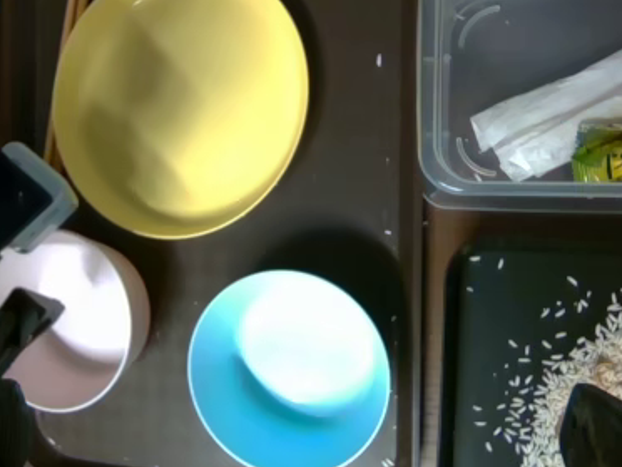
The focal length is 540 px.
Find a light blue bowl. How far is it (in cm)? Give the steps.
Pixel: (290, 437)
Edge pixels: (188, 374), (388, 374)
Size in pixels = 388 - 188 = 200 px
True size ~ 11.9 cm
Depth = focal length * true size / size in pixels = 540 * 11.9 / 200 = 32.1 cm
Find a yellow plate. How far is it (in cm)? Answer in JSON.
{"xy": [179, 107], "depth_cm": 37.6}
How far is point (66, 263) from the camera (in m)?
0.393
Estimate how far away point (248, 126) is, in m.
0.361
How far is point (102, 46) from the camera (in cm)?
38.5
